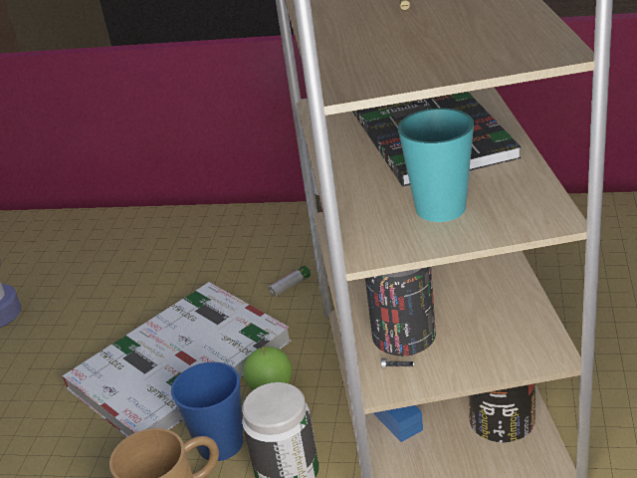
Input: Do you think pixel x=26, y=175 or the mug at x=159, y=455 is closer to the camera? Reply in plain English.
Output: The mug at x=159, y=455 sits closer.
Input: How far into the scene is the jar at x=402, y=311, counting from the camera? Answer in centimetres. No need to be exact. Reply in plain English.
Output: Somewhere near 91 centimetres.
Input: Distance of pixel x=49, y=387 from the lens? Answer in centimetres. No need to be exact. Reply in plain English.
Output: I'd say 123 centimetres.
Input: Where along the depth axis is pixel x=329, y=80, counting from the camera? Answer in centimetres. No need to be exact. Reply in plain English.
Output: It's 75 centimetres away.
